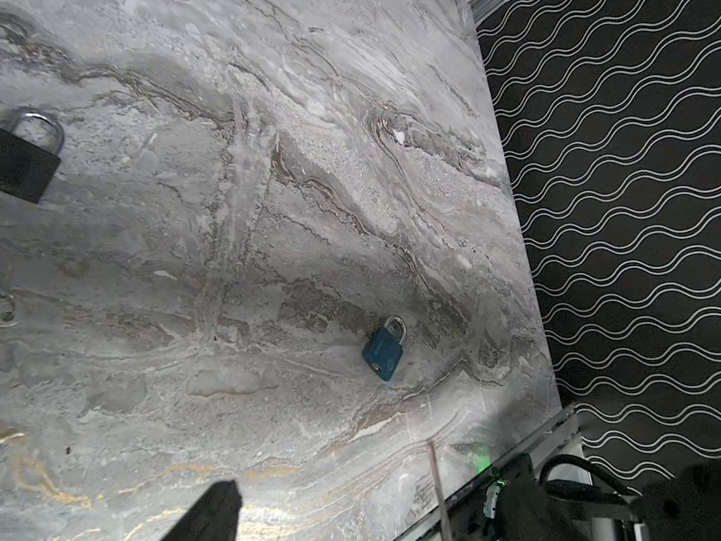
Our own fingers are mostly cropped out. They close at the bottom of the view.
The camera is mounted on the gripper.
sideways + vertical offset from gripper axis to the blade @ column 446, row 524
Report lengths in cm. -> Right: 7.6 cm and down: 30.2 cm
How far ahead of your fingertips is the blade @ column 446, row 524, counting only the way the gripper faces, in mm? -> 191 mm
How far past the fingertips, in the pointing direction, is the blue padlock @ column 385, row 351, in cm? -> 25.2 cm
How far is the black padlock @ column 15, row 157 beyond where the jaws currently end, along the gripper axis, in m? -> 0.166 m
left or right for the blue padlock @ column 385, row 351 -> Right
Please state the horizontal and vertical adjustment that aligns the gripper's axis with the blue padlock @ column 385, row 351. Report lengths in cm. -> Right: 1.4 cm and down: 14.4 cm
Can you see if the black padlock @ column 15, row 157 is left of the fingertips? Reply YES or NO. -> YES
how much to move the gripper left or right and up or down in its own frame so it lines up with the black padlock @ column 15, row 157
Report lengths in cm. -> Left: 19.9 cm and up: 4.6 cm
